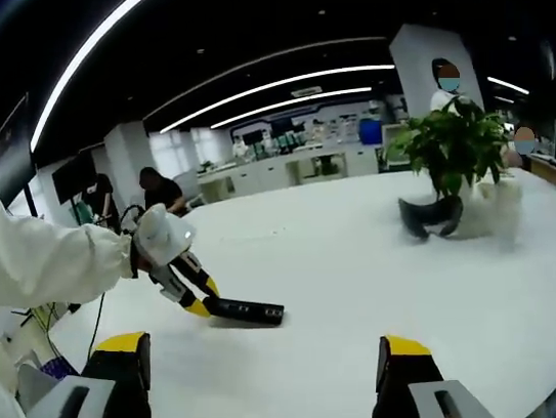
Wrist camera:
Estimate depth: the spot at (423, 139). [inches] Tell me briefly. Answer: Somewhere near 17.3 inches.
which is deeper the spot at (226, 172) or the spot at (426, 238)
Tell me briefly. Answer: It would be the spot at (226, 172).
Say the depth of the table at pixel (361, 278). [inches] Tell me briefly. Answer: Estimated at 14.4 inches.
